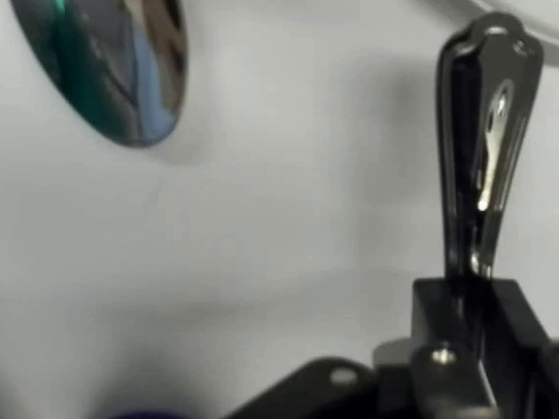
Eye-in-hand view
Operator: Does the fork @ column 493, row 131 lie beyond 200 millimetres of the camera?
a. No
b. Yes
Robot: a. No
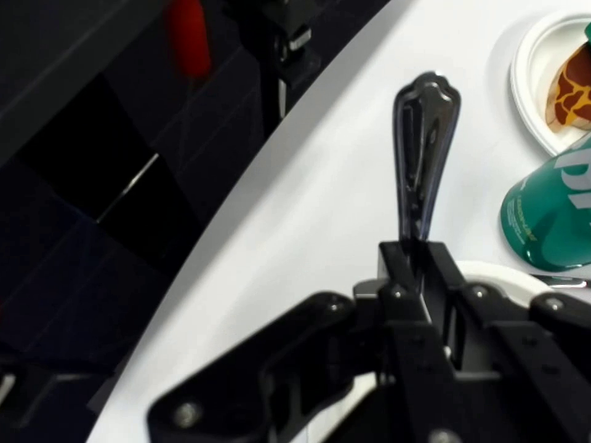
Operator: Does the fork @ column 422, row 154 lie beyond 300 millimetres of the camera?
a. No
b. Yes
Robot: a. No
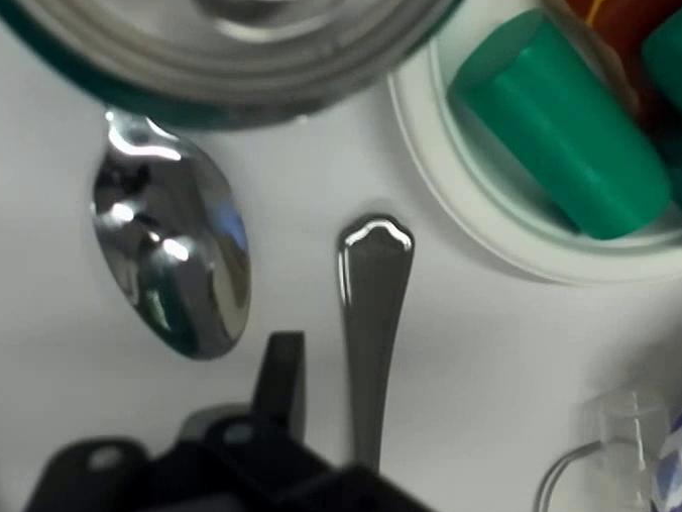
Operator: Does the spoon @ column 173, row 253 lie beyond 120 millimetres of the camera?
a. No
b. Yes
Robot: b. Yes
